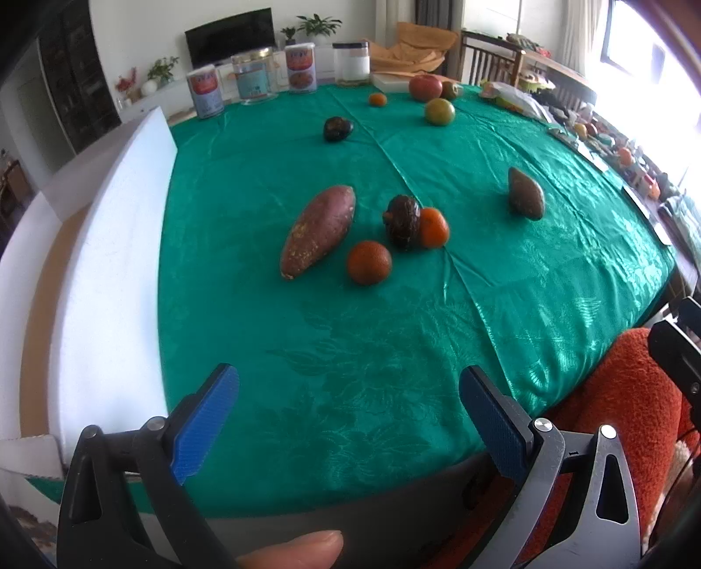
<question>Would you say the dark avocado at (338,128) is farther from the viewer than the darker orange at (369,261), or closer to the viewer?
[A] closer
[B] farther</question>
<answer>[B]</answer>
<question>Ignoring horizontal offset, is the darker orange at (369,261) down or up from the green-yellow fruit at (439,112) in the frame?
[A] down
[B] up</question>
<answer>[A]</answer>
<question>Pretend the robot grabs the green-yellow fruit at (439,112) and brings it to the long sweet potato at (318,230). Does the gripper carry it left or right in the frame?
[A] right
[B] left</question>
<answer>[B]</answer>
